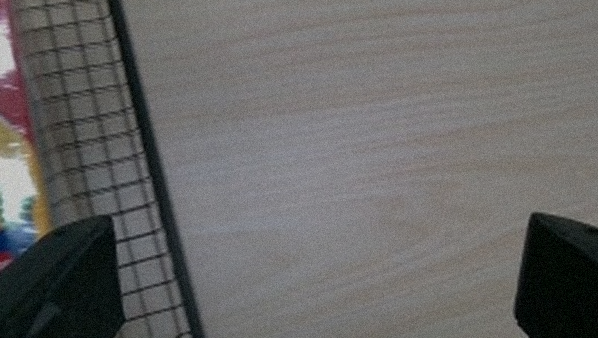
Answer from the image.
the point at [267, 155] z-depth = 26 centimeters
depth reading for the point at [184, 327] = 23 centimeters
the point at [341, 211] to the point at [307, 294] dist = 5 centimeters
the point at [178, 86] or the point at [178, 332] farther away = the point at [178, 86]
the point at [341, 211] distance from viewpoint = 26 centimeters
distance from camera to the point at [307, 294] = 25 centimeters
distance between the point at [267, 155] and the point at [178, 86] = 6 centimeters
